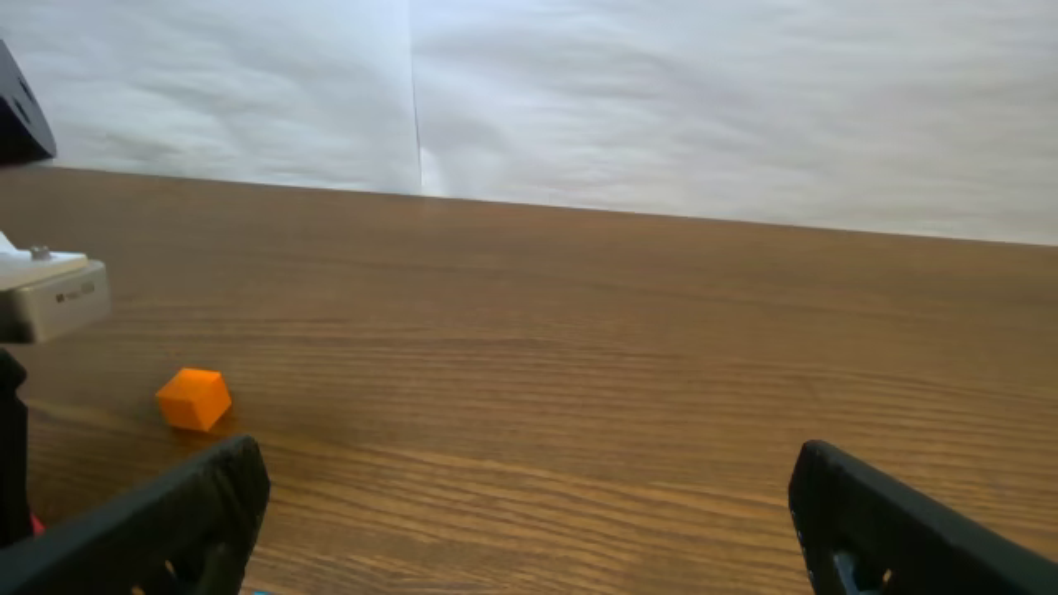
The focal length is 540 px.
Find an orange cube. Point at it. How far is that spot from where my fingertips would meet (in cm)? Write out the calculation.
Where the fingertips would meet: at (528, 469), depth ≈ 9.9 cm
Orange cube: at (192, 397), depth ≈ 32.3 cm
Forward = object depth - fingertip depth = 32.3 - 9.9 = 22.4 cm
Right of the fingertips ≈ -20.1 cm
Down from the fingertips ≈ 2.6 cm
Straight-line distance = √(forward² + right² + down²) = √(22.4² + (-20.1)² + 2.6²) = 30.2 cm
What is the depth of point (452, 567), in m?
0.26
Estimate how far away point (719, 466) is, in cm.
31.5
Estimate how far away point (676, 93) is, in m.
0.55
